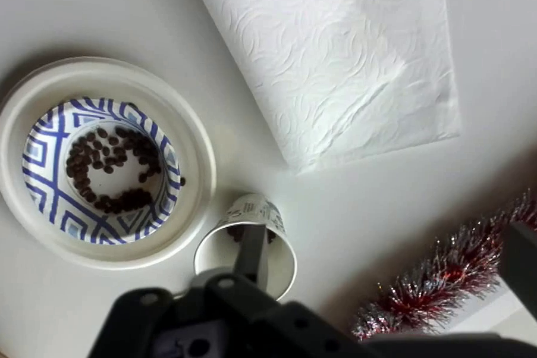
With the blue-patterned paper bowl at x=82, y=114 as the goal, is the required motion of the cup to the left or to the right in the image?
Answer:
left
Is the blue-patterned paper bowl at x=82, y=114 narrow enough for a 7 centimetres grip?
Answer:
No.
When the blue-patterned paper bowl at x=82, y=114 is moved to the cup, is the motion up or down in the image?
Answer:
down
